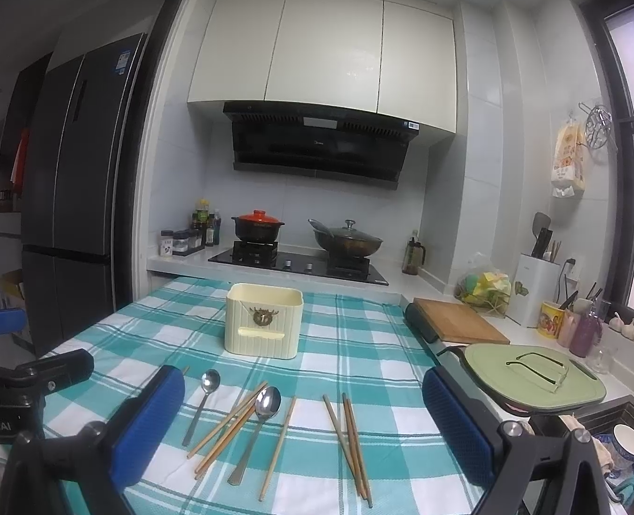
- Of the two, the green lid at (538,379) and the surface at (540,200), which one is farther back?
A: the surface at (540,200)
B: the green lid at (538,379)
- A
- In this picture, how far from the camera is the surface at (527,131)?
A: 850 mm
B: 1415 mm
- A
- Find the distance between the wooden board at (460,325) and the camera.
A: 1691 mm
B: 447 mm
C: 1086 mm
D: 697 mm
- D
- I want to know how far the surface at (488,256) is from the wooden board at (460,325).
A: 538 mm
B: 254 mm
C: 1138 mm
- A
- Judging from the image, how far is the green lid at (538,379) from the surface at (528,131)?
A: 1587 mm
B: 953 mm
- B
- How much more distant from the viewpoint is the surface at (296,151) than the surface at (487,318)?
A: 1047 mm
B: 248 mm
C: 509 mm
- C
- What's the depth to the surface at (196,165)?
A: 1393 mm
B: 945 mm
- A
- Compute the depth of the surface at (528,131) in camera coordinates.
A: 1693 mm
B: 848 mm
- B
